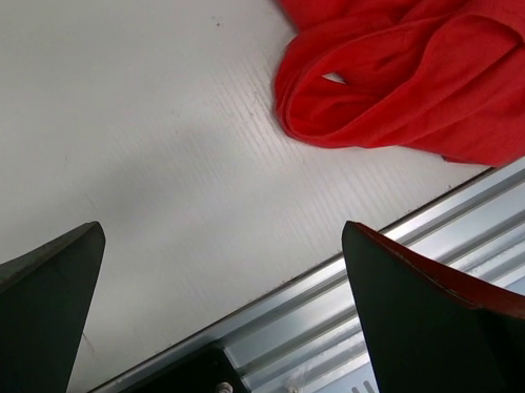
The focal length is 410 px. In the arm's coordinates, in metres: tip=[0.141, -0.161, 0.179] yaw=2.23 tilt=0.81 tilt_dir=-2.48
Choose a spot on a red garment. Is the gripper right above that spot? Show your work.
Red garment: at (436, 18)
Where the gripper would land: (225, 186)
Offset right in the picture ≈ 0.140 m
Offset up in the picture ≈ 0.115 m
Picture right, in the arm's axes = (cos(yaw), sin(yaw)) = (cos(2.23), sin(2.23)) = (-0.612, 0.790)
Picture up, in the arm's axes = (-sin(yaw), cos(yaw)) = (-0.790, -0.612)
Move = offset right × picture right + offset up × picture up = 0.140 × (-0.612, 0.790) + 0.115 × (-0.790, -0.612) = (-0.177, 0.040) m
Goal = tip + move = (0.141, -0.161) + (-0.177, 0.040) = (-0.036, -0.121) m
Distance to move = √((-0.177)² + 0.040²) = 0.181 m
Lined up (within 0.02 m)? 0.181 ≥ 0.02, so no
